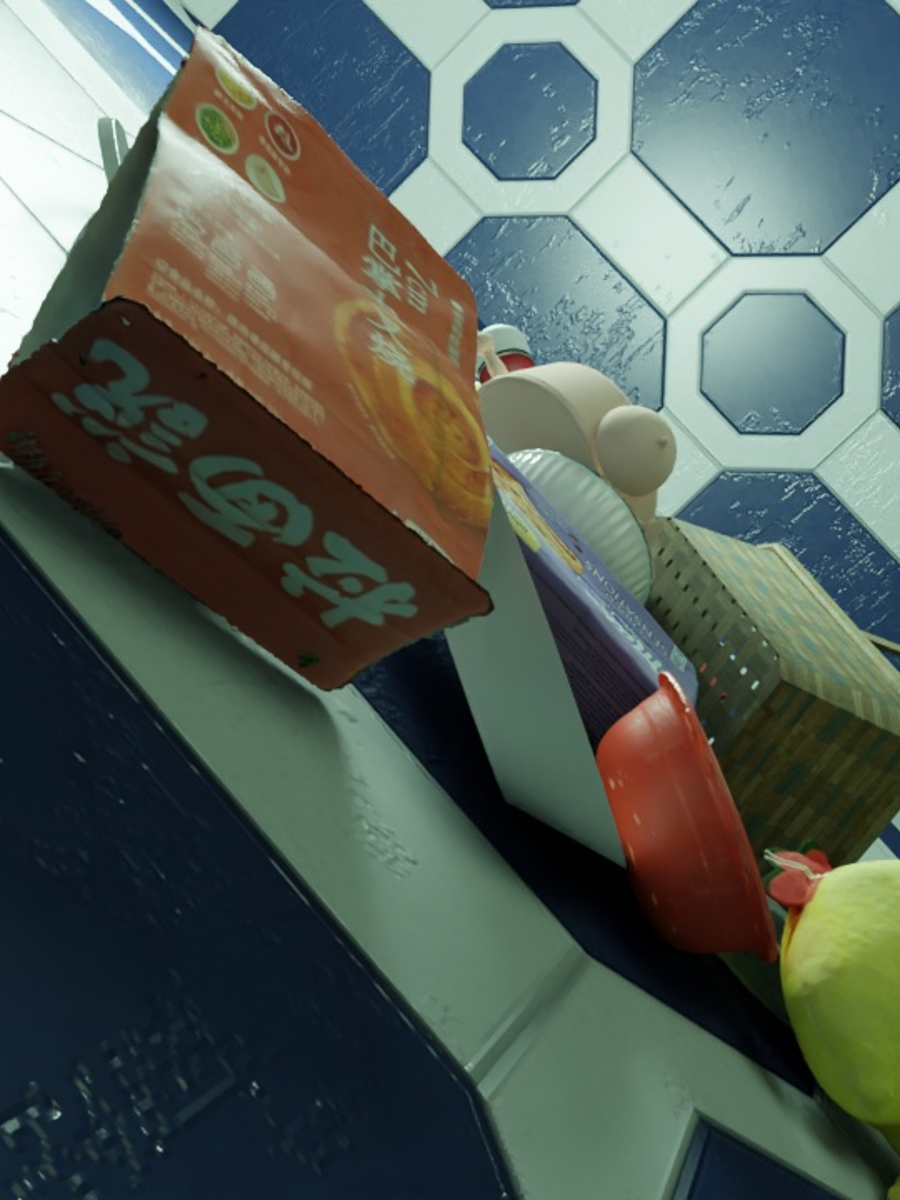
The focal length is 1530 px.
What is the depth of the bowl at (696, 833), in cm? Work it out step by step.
Opposite edges: (659, 673), (766, 960)
Actual span: about 13.0 cm
Apparent span = sqrt((766 - 659)^2 + (960 - 673)^2) = 306 px
Depth = focal length * actual span / apparent span = 1530 * 13.0 / 306 = 65.0 cm
